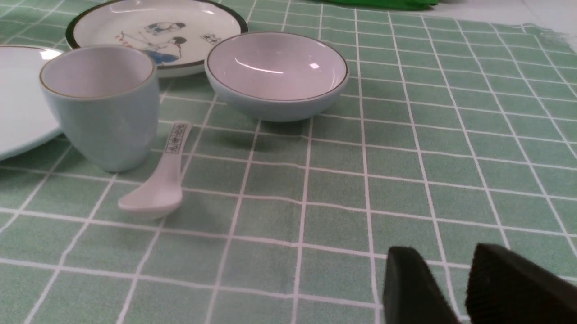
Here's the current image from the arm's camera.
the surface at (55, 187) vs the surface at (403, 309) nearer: the surface at (403, 309)
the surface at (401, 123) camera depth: 39 centimeters
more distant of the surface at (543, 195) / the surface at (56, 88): the surface at (543, 195)
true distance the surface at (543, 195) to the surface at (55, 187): 38 centimeters
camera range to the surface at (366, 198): 31 centimeters
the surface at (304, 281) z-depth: 26 centimeters
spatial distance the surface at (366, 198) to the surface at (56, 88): 23 centimeters
